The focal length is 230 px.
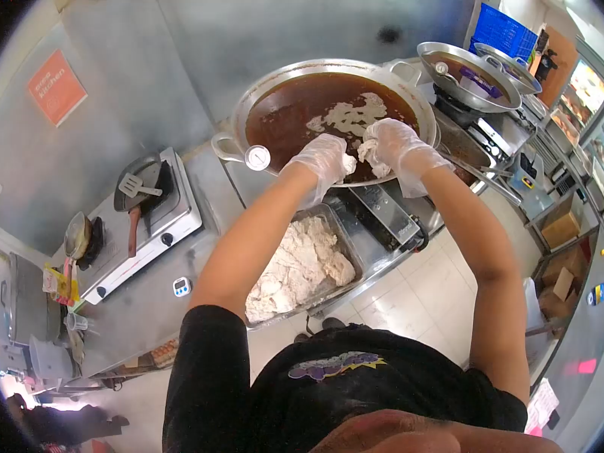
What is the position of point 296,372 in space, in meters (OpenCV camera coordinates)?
(-0.009, 0.185, 0.252)

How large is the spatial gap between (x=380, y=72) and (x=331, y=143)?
1.577 ft

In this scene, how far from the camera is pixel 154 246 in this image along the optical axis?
0.686 m

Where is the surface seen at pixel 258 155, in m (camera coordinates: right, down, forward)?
(-0.089, -0.144, 0.450)

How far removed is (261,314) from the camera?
0.610 metres

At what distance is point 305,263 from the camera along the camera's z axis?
2.064 ft

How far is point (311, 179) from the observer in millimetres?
338

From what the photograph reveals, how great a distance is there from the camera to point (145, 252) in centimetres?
67.7

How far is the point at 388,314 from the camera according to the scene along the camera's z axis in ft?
4.568

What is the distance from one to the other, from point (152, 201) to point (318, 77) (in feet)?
2.385

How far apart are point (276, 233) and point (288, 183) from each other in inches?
2.84

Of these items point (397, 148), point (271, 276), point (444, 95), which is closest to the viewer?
point (397, 148)

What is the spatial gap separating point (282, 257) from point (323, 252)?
114 millimetres

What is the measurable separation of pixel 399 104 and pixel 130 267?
42.14 inches

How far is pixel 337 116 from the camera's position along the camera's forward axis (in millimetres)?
571

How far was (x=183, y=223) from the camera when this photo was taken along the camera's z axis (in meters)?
0.697

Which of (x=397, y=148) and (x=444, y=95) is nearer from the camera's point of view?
(x=397, y=148)

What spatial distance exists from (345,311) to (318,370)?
1.259 meters

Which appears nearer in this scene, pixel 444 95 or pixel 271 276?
pixel 271 276

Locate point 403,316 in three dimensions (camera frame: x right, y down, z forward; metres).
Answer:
(0.679, 0.620, 1.379)

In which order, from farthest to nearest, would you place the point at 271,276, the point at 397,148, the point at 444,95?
1. the point at 444,95
2. the point at 271,276
3. the point at 397,148

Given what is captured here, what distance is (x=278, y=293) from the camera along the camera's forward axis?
613 mm
